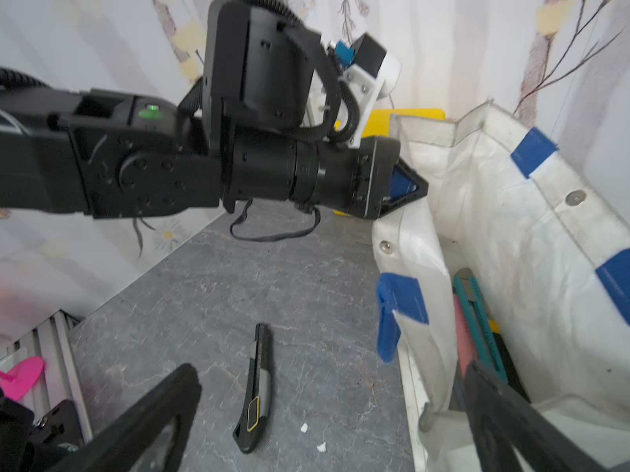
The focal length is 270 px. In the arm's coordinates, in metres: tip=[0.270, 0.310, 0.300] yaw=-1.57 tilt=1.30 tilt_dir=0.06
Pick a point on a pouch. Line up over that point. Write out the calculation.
Pouch: at (535, 253)
Where the gripper would land: below the image
Offset right in the image ≈ 0.172 m
Offset up in the image ≈ 0.134 m
Image right, in the arm's axes = (cos(yaw), sin(yaw)) = (cos(-1.57), sin(-1.57)) = (0.001, -1.000)
Image up, in the arm's axes = (-sin(yaw), cos(yaw)) = (1.000, 0.001)
Move = offset right × image right + offset up × image up = 0.172 × (0.001, -1.000) + 0.134 × (1.000, 0.001) = (0.134, -0.172) m
New position = tip + move = (0.270, 0.310) + (0.134, -0.172) = (0.404, 0.138) m
Distance to move = √(0.134² + (-0.172)²) = 0.218 m
Lined up already (within 0.02 m)? 0.218 ≥ 0.02, so no
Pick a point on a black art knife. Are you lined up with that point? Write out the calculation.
Black art knife: at (258, 384)
Where the gripper would land: below the image
Offset right in the image ≈ -0.152 m
Offset up in the image ≈ 0.101 m
Image right, in the arm's axes = (cos(yaw), sin(yaw)) = (cos(-1.57), sin(-1.57)) = (0.001, -1.000)
Image up, in the arm's axes = (-sin(yaw), cos(yaw)) = (1.000, 0.001)
Move = offset right × image right + offset up × image up = -0.152 × (0.001, -1.000) + 0.101 × (1.000, 0.001) = (0.101, 0.152) m
New position = tip + move = (0.270, 0.310) + (0.101, 0.152) = (0.371, 0.462) m
Distance to move = √(0.101² + 0.152²) = 0.182 m
Lined up (within 0.02 m)? 0.182 ≥ 0.02, so no
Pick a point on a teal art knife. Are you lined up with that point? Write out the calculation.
Teal art knife: at (474, 311)
Where the gripper would land: below the image
Offset right in the image ≈ 0.150 m
Offset up in the image ≈ 0.162 m
Image right, in the arm's axes = (cos(yaw), sin(yaw)) = (cos(-1.57), sin(-1.57)) = (0.001, -1.000)
Image up, in the arm's axes = (-sin(yaw), cos(yaw)) = (1.000, 0.001)
Move = offset right × image right + offset up × image up = 0.150 × (0.001, -1.000) + 0.162 × (1.000, 0.001) = (0.162, -0.150) m
New position = tip + move = (0.270, 0.310) + (0.162, -0.150) = (0.432, 0.160) m
Distance to move = √(0.162² + (-0.150)²) = 0.221 m
Lined up (within 0.02 m)? 0.221 ≥ 0.02, so no
